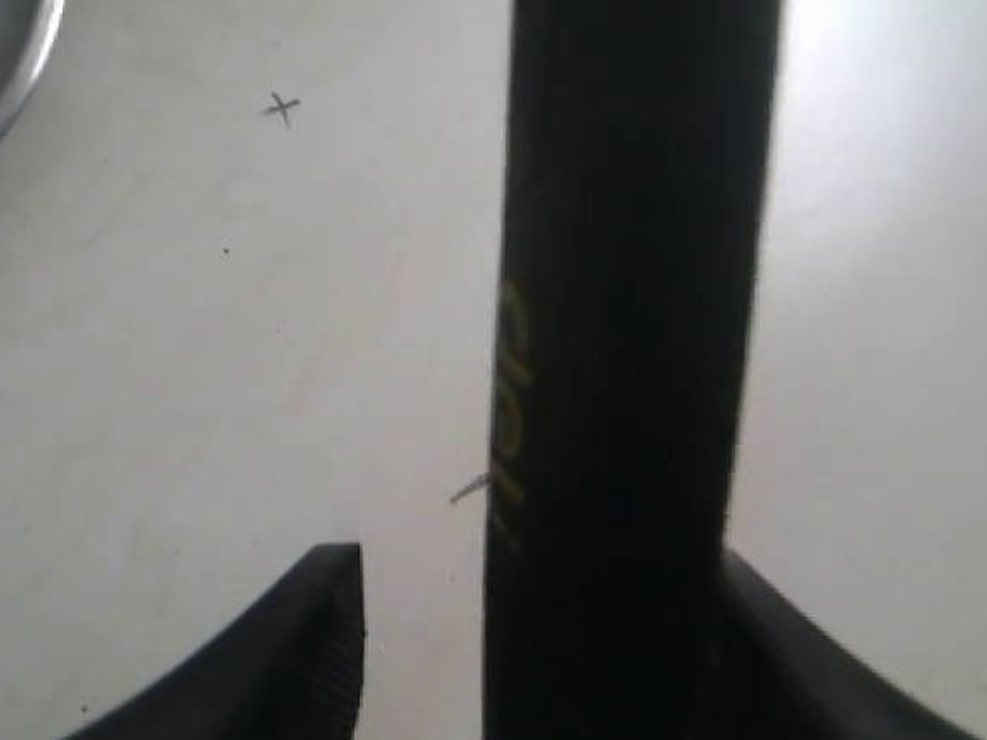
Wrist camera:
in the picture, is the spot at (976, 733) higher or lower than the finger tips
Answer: Lower
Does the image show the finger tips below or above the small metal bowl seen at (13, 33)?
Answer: Below
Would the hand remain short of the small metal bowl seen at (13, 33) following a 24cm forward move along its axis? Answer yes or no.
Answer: No
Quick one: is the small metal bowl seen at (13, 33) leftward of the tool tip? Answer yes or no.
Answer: Yes
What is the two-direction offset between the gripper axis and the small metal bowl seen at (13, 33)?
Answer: 10.9cm left and 7.6cm up
